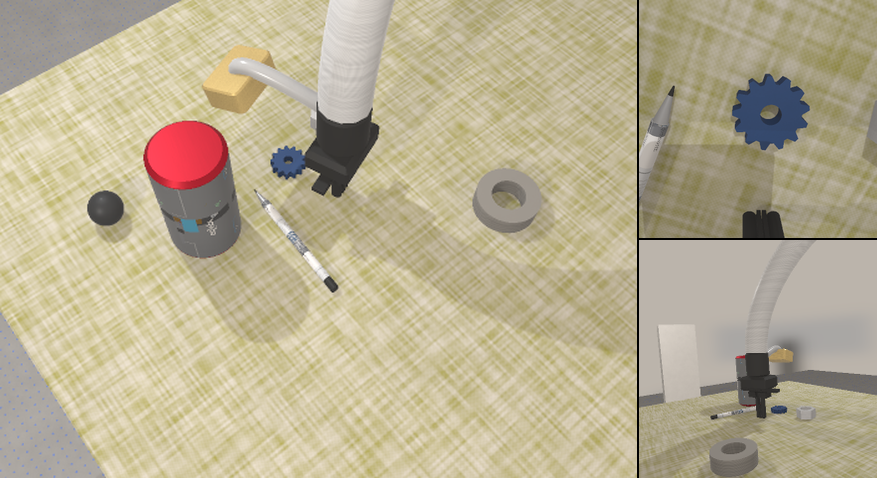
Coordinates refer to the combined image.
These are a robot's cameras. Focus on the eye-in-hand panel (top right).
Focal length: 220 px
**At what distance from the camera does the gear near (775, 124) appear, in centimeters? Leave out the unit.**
10.2

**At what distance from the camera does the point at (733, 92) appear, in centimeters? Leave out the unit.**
10.5

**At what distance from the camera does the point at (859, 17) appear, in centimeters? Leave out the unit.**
9.9

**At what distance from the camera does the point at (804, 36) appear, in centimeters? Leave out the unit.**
9.9

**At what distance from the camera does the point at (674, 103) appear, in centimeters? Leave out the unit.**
10.4

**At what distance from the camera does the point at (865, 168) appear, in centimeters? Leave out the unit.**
12.4

